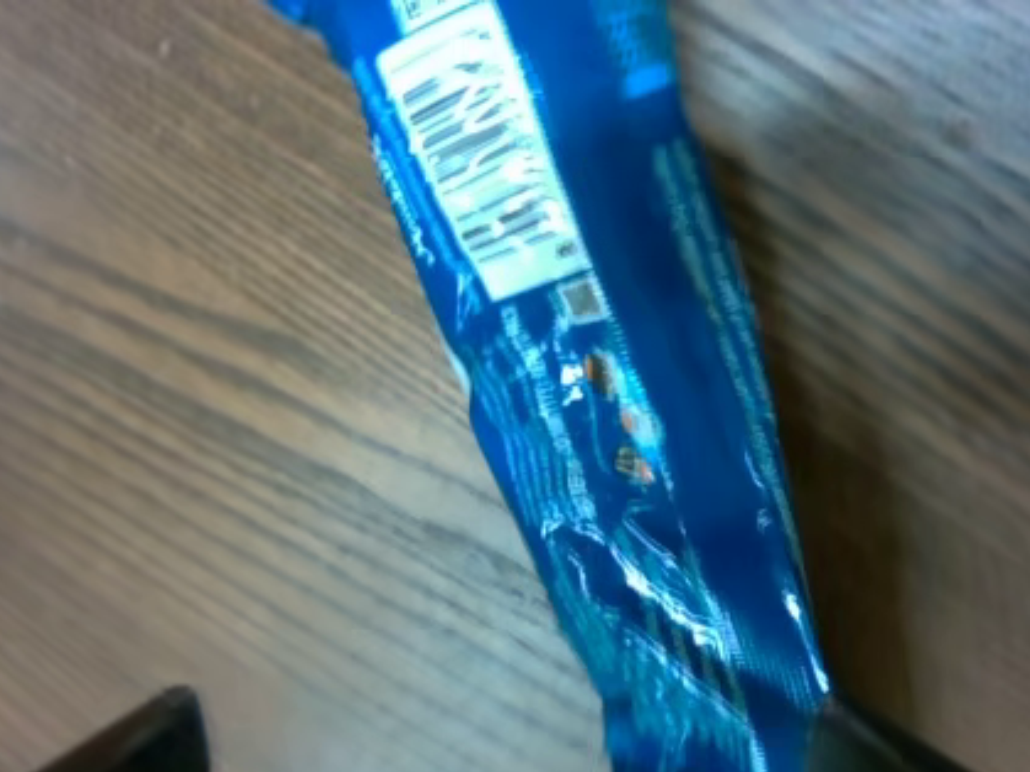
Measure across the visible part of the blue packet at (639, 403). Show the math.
Physical size: about 4.4 cm
Edges: (489, 464), (760, 355)
Size in the image = sqrt((760 - 489)^2 + (464 - 355)^2) = 292 px
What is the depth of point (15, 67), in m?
0.18
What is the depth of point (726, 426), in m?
0.11
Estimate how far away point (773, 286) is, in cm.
13.4
